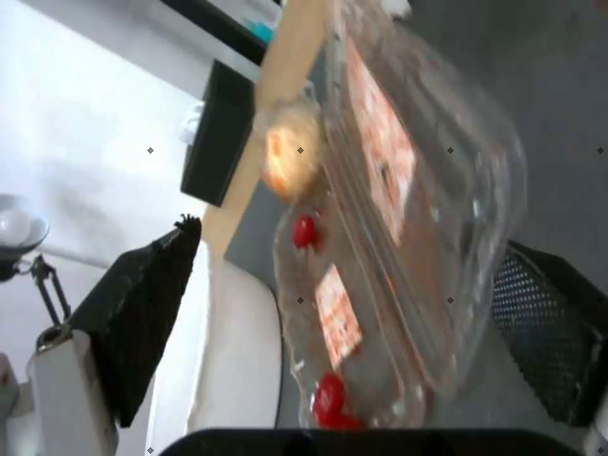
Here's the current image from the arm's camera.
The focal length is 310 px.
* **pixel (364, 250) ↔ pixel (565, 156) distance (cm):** 14
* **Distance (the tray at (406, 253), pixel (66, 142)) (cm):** 82
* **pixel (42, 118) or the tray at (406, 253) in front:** tray at (406, 253)
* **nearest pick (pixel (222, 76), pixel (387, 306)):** pixel (387, 306)
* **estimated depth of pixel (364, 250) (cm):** 25
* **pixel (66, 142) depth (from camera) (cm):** 72
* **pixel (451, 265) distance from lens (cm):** 18
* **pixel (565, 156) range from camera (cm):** 14
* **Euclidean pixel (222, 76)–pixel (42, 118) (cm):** 41
